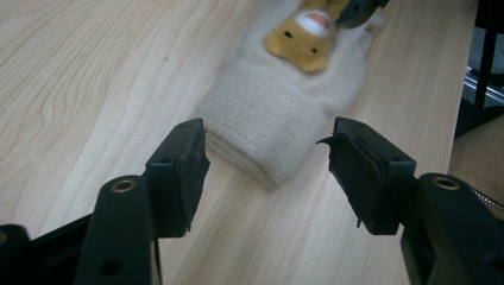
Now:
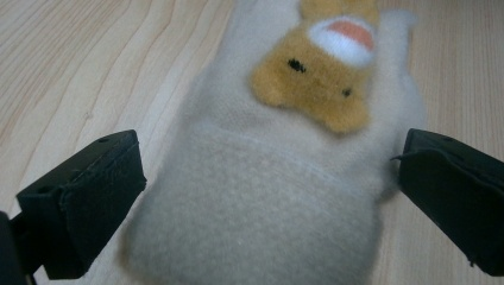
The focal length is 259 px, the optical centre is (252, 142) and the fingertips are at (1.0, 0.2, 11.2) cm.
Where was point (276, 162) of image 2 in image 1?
[273, 81]
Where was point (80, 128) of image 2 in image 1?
[161, 65]
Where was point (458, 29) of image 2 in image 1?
[417, 28]
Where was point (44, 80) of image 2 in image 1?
[139, 35]
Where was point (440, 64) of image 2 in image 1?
[397, 51]
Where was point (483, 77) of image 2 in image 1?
[425, 63]
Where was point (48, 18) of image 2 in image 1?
out of view
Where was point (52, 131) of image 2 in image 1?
[146, 65]
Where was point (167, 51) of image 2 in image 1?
[214, 24]
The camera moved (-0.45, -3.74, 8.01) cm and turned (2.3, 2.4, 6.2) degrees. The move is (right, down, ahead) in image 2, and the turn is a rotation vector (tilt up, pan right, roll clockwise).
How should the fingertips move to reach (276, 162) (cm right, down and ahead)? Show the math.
In image 1: (273, 81)
Lens distortion: small
Corrected for the turn = (273, 81) rotated by (-2.3, -2.4, -6.2) degrees = (256, 91)
Disparity in y = 91 − 162 = -71 px
Pixels from centre = 91 − 142 = -51 px
Depth = (focal length × move down − pixels from centre × move ahead) / disparity = (259 × (-3.74) − (-51) × 8.01) / (-71) = (-968.66 − (-408.51)) / (-71) = -560.15 / (-71) = 7.9 cm
Right of the camera = (x − centre x) × depth / focal length = (276 − 252) × 7.9 / 259 = 0.7 cm
Down from the camera = (y − centre y) × depth / focal length = (162 − 142) × 7.9 / 259 = 0.6 cm
From the fingertips = (right, down, depth) − fingertips = (0.7, 0.6, 7.9) − (1.0, 0.2, 11.2) = (-0.3, 0.4, -3.3) cm
Would the fingertips close on that exact spot? maybe
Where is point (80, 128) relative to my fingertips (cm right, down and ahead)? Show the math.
In image 1: (161, 65)
Lens distortion: small
Corrected for the turn = (161, 65) rotated by (-2.3, -2.4, -6.2) degrees = (142, 86)
Disparity in x = 142 − 80 = 62 px
Pixels from centre = 142 − 252 = -110 px
Depth = (focal length × move right − pixels from centre × move ahead) / disparity = (259 × (-0.45) − (-110) × 8.01) / 62 = (-116.55 − (-881.1)) / 62 = 764.55 / 62 = 12.3 cm
Right of the camera = (x − centre x) × depth / focal length = (80 − 252) × 12.3 / 259 = -8.2 cm
Down from the camera = (y − centre y) × depth / focal length = (128 − 142) × 12.3 / 259 = -0.7 cm
From the fingertips = (right, down, depth) − fingertips = (-8.2, -0.7, 12.3) − (1.0, 0.2, 11.2) = (-9.2, -0.9, 1.1) cm
Would the fingertips close on that exact spot? no
